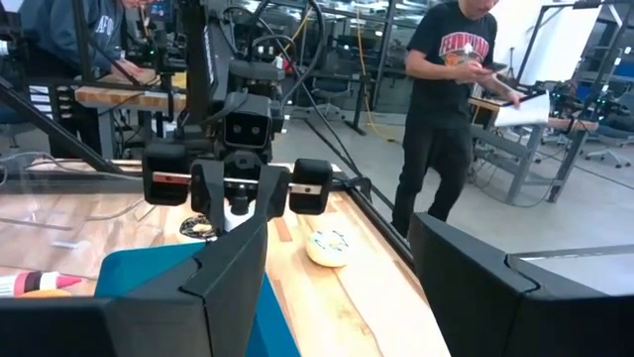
Q: Which object, the spot at [532, 236] or the spot at [552, 151], has more distance to the camera?
A: the spot at [552, 151]
Q: Please determine how far apart the spot at [196, 188] and the spot at [552, 151] are. I need it in m.
A: 4.56 m
Q: In the actual world, the spot at [532, 236] is how far from the spot at [157, 69]? I need it in m.
A: 2.90 m
Q: Distance, the spot at [112, 74] to the spot at [611, 219]? I need it in m.
A: 4.28 m
Q: Which object has the greater depth, the spot at [196, 188] or the spot at [112, 74]?
A: the spot at [112, 74]
Q: Which one is more in the foreground, the spot at [157, 69] or the spot at [301, 194]?
A: the spot at [301, 194]
Q: Give me the range from the camera to the spot at [611, 219]. I need it in m.
A: 3.06 m
